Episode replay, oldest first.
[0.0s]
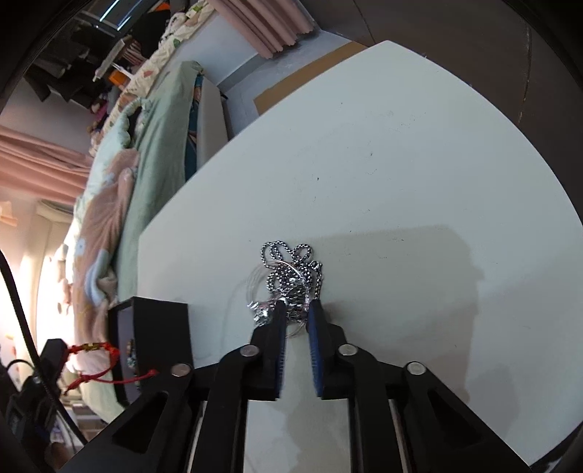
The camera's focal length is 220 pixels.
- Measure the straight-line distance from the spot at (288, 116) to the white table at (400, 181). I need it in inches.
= 5.0
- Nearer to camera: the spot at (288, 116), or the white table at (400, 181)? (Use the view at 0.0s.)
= white table at (400, 181)
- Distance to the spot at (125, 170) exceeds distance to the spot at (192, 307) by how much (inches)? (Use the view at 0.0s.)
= 10.5
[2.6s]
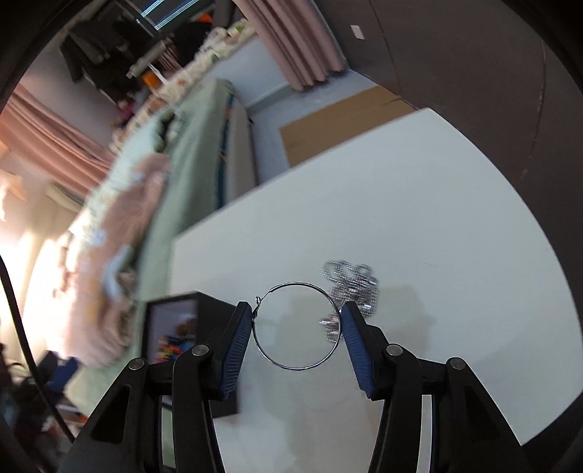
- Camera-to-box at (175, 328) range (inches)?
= 9.0
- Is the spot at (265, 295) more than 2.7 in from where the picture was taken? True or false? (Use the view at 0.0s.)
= True.
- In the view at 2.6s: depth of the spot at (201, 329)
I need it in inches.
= 7.1
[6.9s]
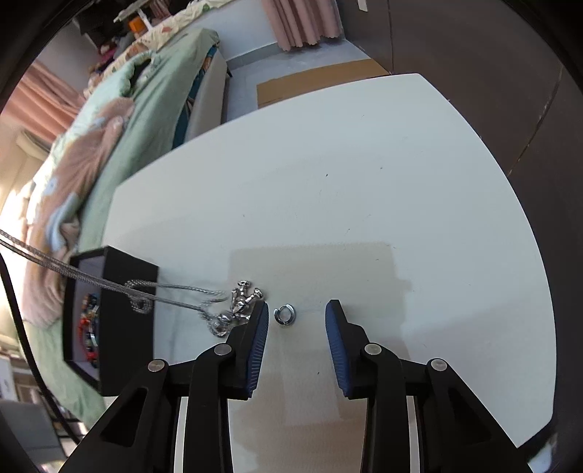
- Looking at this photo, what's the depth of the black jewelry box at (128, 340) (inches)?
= 5.1
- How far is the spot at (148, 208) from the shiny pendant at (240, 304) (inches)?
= 6.6
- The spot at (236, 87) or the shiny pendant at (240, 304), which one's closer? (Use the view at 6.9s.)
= shiny pendant at (240, 304)
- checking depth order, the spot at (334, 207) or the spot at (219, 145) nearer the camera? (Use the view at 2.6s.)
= spot at (334, 207)
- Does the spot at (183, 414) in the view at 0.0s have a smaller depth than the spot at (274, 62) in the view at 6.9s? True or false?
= True.
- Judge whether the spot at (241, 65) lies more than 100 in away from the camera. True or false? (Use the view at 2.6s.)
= False.
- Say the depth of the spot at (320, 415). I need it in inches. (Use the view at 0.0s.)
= 4.3
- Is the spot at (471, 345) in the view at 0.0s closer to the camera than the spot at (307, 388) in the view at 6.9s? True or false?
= True.
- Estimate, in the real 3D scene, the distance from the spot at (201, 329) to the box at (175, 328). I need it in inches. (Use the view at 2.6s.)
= 3.1
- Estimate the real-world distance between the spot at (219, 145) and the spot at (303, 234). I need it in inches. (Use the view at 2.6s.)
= 26.9
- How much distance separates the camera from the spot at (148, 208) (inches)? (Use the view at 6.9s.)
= 8.3
